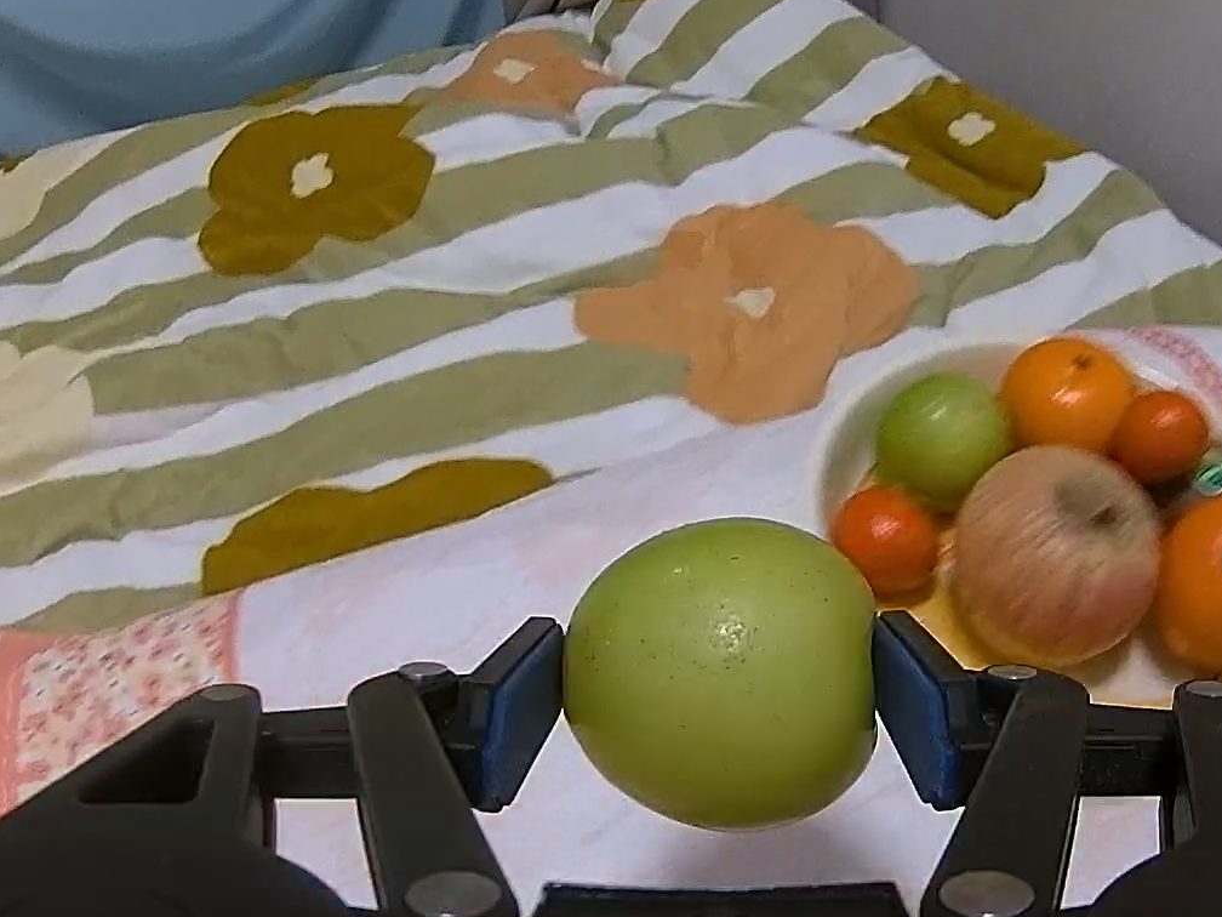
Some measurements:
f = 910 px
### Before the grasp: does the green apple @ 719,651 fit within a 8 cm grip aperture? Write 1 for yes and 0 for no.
1

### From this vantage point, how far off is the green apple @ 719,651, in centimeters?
13.0 cm

